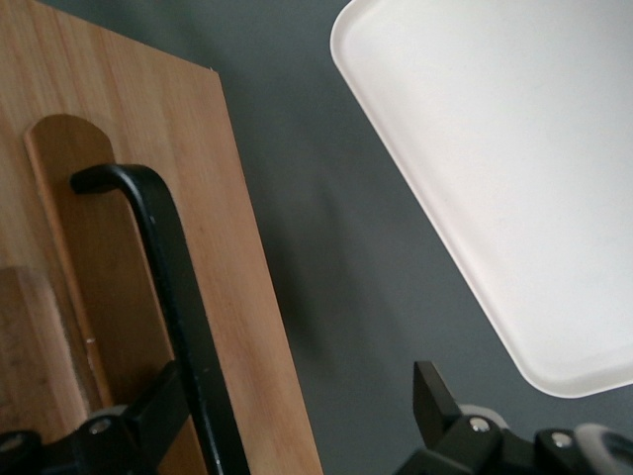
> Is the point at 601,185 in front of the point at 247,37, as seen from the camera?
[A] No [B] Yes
[B] Yes
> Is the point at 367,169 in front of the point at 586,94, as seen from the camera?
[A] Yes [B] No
[B] No
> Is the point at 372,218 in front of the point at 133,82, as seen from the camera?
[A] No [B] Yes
[A] No
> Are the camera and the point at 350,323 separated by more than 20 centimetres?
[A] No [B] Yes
[B] Yes
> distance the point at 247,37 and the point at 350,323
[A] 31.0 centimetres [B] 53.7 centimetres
[A] 31.0 centimetres
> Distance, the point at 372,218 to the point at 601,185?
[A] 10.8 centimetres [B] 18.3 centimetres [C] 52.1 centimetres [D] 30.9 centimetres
[B] 18.3 centimetres
